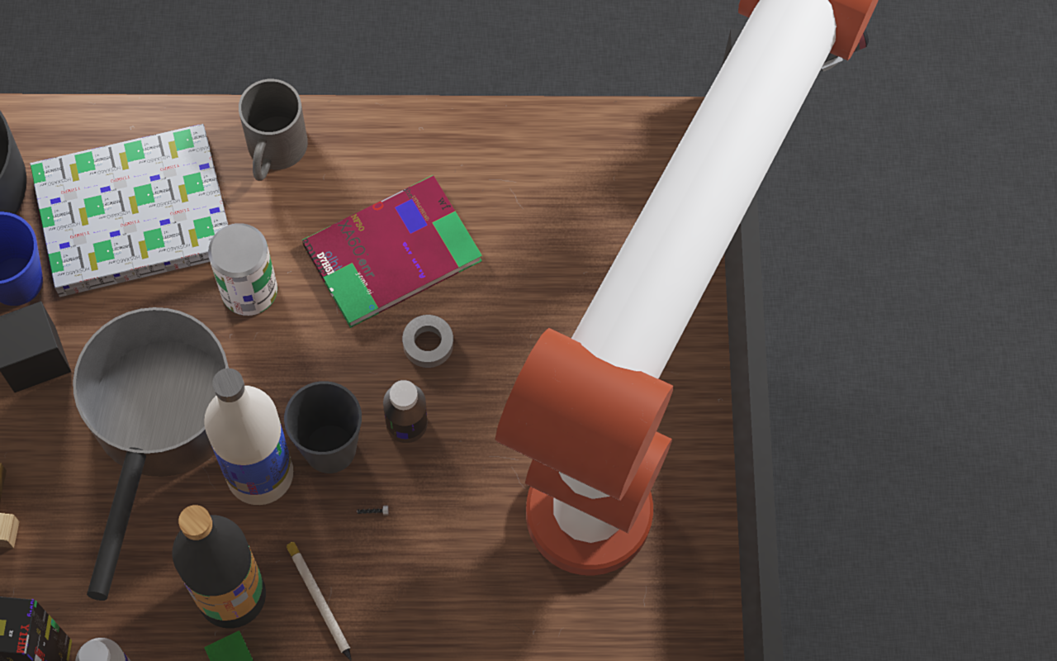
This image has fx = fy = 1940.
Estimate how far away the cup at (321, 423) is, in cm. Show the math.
Physical span ≈ 9.5 cm
Edge pixels: (313, 467), (329, 382)
Apparent span = √((329 - 313)² + (467 - 382)²) = 86 px
Distance = focal length × physical span / apparent span = 1940 × 9.5 / 86 = 214.3 cm
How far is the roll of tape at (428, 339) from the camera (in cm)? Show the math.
Physical span ≈ 6.2 cm
Edge pixels: (428, 315), (428, 367)
Apparent span = 367 - 315 = 52 px
Distance = focal length × physical span / apparent span = 1940 × 6.2 / 52 = 231.3 cm
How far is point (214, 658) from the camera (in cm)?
207.7
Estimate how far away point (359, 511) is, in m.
2.174
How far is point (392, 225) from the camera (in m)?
2.293
